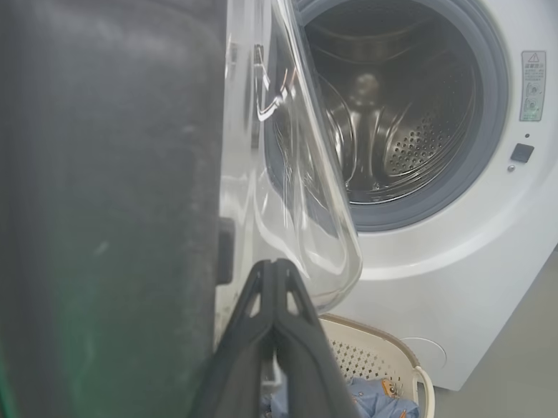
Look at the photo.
Input: So how far away from us is pixel (x=473, y=347) in this picture? [cm]
Output: Approx. 55.3 cm
Input: nearer the camera? pixel (x=485, y=88) or pixel (x=483, y=279)
Output: Pixel (x=485, y=88)
Input: Compute the depth of pixel (x=488, y=326) in camera coordinates. [cm]
Output: Approx. 52.7 cm
Input: Which one is deeper in the image, pixel (x=418, y=8) or pixel (x=360, y=97)?
Output: Pixel (x=360, y=97)
